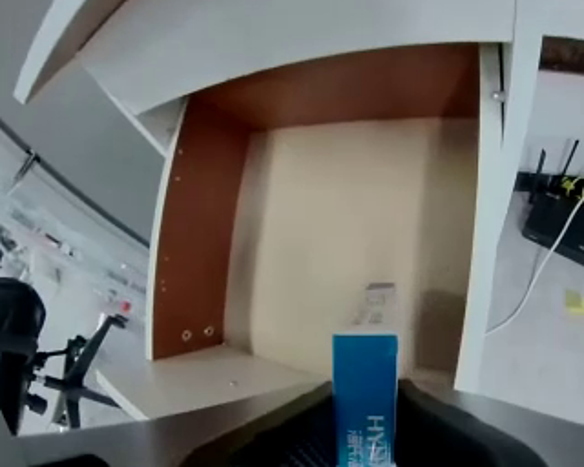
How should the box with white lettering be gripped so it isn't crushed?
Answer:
Gently, by its sides
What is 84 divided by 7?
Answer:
It is 12
Between the spot located at column 307, row 232 and the small blue box located at column 365, row 404, what's closest to the camera? Tell me briefly.
Answer:
Closer: the small blue box
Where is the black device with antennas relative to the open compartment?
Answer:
It is to the right of the open compartment, outside it.
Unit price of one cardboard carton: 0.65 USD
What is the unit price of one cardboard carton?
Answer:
One cardboard carton costs 0.65 USD.
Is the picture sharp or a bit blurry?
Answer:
The picture is a bit blurry and lacks fine detail.
From the camera, how far is the spot at pixel column 404, row 176? Report lengths in m. Tell me briefly.
Answer:
Somewhere near 0.259 m.
